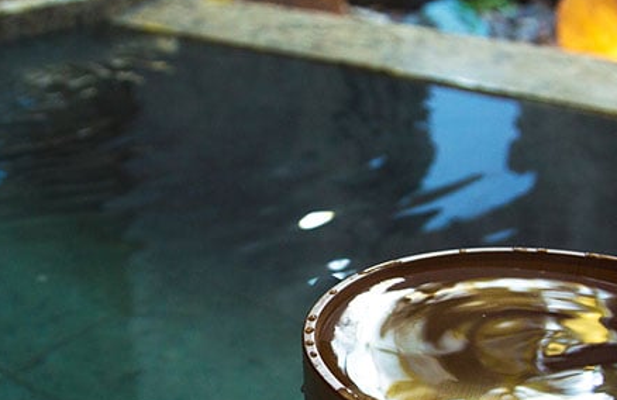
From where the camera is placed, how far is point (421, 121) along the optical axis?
11.4 ft

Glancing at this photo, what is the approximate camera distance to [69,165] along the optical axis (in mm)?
3114

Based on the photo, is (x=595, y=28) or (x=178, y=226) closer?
(x=178, y=226)

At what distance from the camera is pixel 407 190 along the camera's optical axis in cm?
299

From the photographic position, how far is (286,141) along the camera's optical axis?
11.0ft

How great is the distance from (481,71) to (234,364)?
6.39 ft

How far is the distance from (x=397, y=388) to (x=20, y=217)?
200cm

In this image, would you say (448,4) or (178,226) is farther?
(448,4)

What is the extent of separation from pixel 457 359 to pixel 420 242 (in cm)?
170

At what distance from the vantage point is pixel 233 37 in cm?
431

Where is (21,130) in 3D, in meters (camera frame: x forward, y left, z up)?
(3.40, 0.91, 0.22)

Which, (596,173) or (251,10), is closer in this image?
(596,173)

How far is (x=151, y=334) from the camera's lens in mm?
2228

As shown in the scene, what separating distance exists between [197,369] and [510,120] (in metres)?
1.66

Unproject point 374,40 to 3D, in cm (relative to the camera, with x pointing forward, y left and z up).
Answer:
(421, -24, 61)

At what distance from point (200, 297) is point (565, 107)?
1.52 metres

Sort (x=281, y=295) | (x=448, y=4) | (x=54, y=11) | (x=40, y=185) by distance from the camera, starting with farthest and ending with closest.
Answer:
(x=448, y=4) → (x=54, y=11) → (x=40, y=185) → (x=281, y=295)

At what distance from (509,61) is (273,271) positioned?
169cm

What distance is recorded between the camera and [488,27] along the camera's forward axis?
29.9 feet

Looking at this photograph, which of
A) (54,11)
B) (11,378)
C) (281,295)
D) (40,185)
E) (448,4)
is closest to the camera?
(11,378)

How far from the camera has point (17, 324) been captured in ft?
7.34

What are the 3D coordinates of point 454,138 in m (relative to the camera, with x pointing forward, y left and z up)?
(3.34, -0.44, 0.18)

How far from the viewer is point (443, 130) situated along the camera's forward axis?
3.40m
